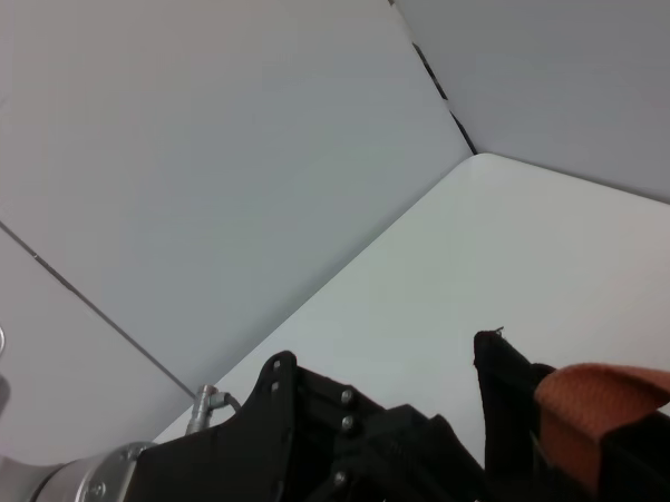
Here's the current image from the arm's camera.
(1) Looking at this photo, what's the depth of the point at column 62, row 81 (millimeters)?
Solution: 571
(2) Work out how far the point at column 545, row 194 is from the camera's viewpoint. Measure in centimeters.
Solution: 61.5
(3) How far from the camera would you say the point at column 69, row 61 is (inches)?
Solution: 22.4
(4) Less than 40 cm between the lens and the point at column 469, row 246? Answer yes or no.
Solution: no
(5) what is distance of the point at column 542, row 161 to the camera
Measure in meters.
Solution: 0.656
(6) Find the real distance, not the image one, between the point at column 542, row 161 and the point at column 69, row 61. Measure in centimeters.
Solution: 43.6
